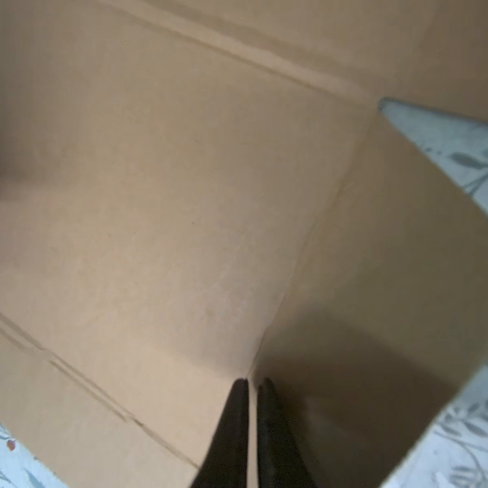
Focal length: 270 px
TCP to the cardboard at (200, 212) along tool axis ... 2.6 cm
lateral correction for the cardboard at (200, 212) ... left by 2.0 cm
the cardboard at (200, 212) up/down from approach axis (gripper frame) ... up by 5.3 cm
